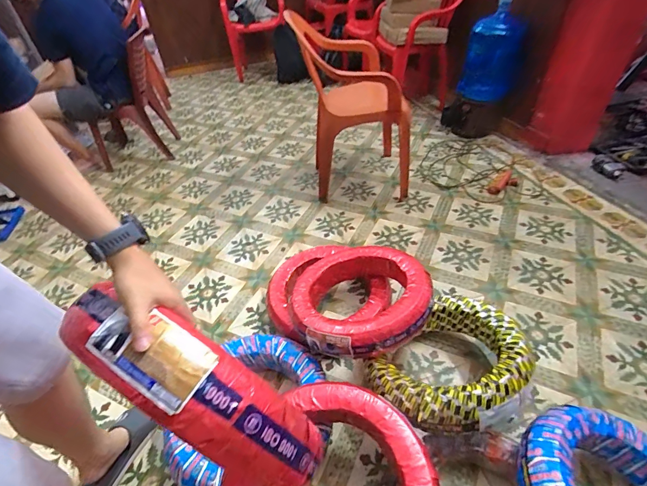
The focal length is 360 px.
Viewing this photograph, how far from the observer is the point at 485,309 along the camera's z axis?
1004 mm

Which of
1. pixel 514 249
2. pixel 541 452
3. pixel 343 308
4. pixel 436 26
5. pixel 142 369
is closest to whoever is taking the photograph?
pixel 142 369

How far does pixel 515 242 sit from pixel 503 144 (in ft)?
2.430

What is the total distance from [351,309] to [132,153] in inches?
70.32

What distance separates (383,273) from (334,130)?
0.760 m

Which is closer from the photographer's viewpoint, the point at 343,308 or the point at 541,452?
the point at 541,452

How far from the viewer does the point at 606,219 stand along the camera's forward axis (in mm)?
1417

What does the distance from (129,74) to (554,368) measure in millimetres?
2212

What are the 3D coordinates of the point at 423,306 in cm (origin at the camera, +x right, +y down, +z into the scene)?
(26.1, 16.6, 93.1)

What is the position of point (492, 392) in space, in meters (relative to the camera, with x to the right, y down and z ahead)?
(0.369, 0.328, 0.781)

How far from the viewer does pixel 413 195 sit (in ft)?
5.488

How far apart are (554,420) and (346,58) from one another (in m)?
2.507

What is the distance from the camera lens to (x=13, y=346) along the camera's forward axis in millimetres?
510

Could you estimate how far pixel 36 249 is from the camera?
5.123ft

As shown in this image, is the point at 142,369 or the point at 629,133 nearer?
the point at 142,369

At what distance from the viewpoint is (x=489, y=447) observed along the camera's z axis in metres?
0.821

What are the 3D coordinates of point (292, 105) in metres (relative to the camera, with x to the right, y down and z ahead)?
(-0.221, -0.974, 2.532)

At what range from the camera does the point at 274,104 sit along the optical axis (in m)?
2.586

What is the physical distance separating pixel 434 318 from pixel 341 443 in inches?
17.66

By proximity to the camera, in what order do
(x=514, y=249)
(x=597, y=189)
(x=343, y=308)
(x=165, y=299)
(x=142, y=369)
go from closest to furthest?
(x=142, y=369) < (x=165, y=299) < (x=343, y=308) < (x=514, y=249) < (x=597, y=189)

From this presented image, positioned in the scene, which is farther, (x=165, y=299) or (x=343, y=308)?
(x=343, y=308)

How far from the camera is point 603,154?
1.700 metres

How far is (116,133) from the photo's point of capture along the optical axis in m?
2.314
